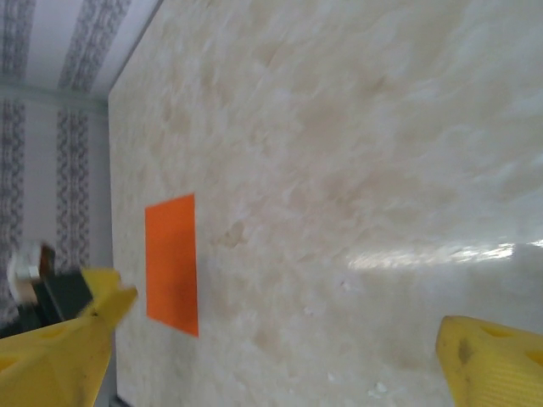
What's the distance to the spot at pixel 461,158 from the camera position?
It's about 19.8 cm away.

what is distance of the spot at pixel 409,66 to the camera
Estimated at 22.5 cm.

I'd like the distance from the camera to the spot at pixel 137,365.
Close to 62.3 cm.

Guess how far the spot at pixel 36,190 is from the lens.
About 75.9 cm from the camera.

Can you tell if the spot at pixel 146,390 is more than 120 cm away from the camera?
nope

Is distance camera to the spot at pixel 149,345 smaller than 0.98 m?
yep

